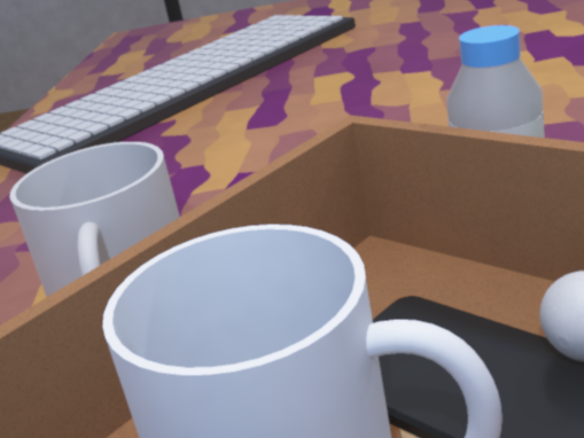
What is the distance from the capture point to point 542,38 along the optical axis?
0.752 m

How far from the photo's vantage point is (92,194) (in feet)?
1.561

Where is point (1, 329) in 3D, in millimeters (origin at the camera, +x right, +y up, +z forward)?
(-114, -44, 301)

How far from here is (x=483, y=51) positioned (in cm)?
40.4

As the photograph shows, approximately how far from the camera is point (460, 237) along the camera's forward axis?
421 millimetres

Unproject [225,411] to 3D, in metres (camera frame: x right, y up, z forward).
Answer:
(-0.019, -0.053, 0.218)

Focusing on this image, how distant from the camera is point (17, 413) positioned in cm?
30.8

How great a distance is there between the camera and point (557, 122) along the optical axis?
1.876 feet

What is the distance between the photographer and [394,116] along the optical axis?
641 mm

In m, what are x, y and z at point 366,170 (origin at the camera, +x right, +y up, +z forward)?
(0.042, 0.028, 0.443)

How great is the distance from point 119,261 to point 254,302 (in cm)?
7.1

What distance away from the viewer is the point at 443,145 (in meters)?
0.400

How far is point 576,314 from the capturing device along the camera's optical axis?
0.302 metres
